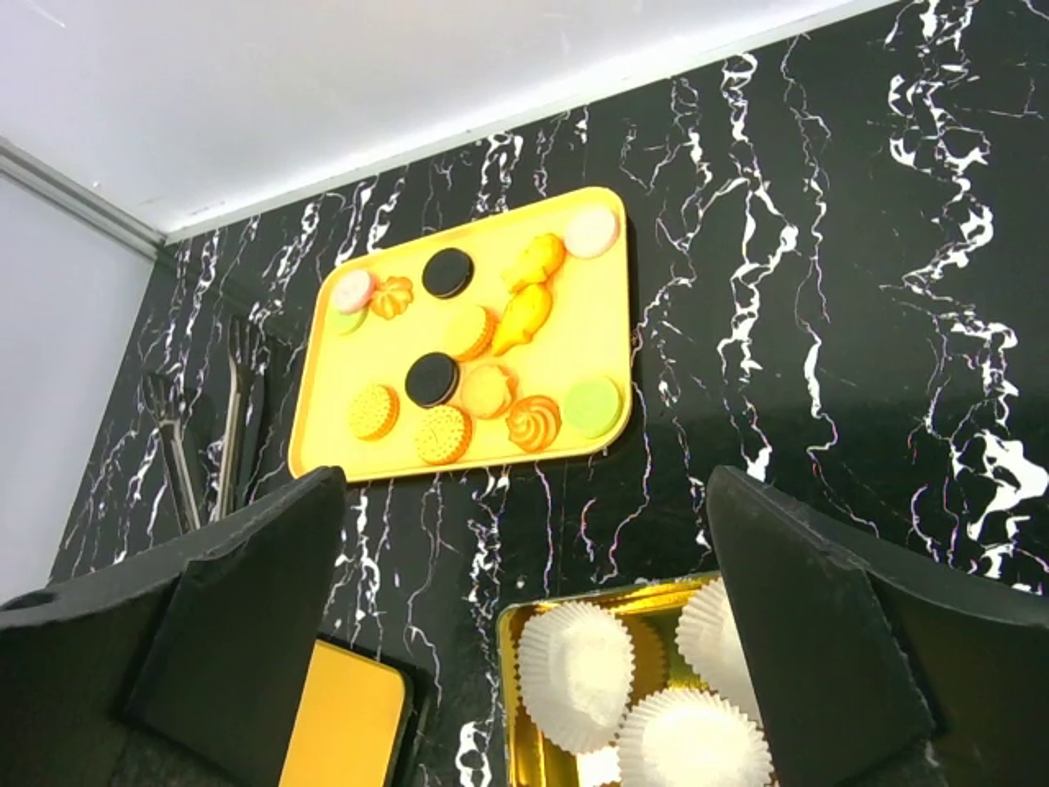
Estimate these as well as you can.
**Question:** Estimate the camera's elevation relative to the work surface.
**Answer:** The lens's height over the work surface is 390 mm.

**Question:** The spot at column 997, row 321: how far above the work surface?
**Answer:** Relative to the work surface, the height of the spot at column 997, row 321 is 0 mm.

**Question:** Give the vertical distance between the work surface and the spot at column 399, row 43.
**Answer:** Measured up from the work surface, the spot at column 399, row 43 is at 98 mm.

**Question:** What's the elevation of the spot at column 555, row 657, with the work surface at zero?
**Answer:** Measured up from the work surface, the spot at column 555, row 657 is at 28 mm.

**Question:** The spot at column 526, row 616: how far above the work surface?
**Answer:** Measured up from the work surface, the spot at column 526, row 616 is at 36 mm.

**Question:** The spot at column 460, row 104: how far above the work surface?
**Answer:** The spot at column 460, row 104 is 20 mm above the work surface.

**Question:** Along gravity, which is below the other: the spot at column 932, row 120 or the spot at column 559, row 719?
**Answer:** The one that's lower is the spot at column 932, row 120.

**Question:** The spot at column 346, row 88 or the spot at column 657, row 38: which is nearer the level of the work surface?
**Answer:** The one that's lower is the spot at column 657, row 38.

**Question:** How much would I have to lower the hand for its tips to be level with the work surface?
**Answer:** To bring its tips level with the work surface, the hand must descend 262 mm.

